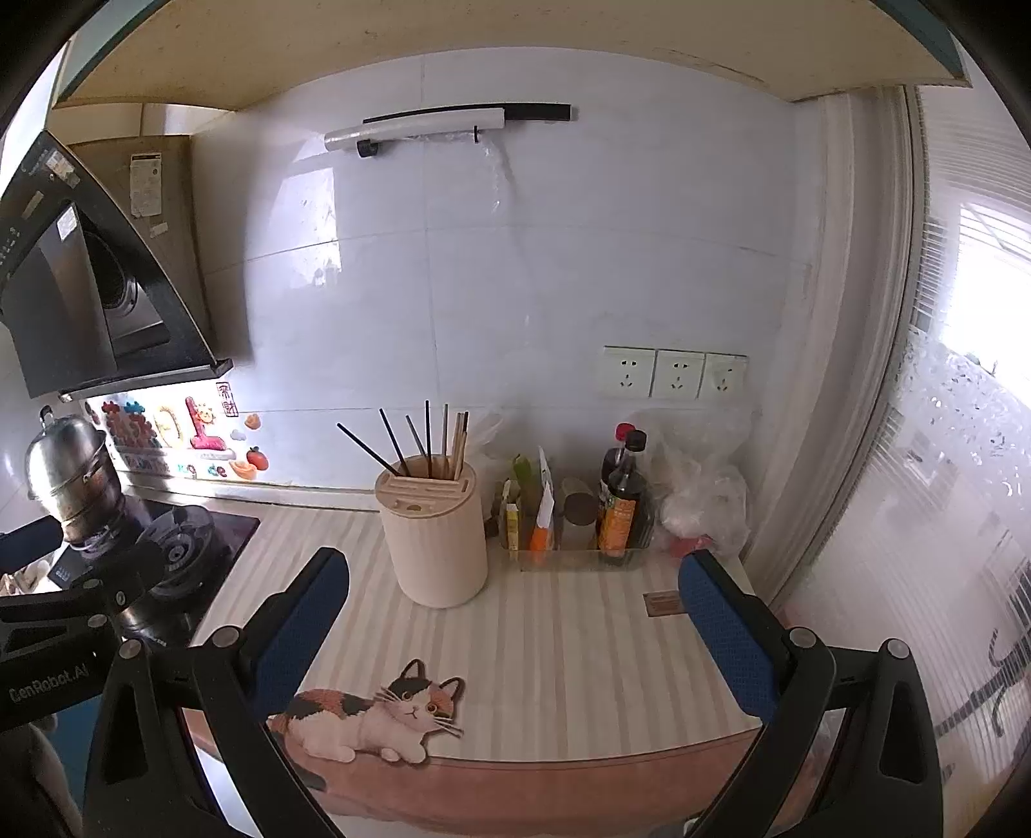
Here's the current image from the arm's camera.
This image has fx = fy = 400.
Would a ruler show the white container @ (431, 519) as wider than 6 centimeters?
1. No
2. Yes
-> 2
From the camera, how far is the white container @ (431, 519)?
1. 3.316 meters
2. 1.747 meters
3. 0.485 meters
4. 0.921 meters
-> 3
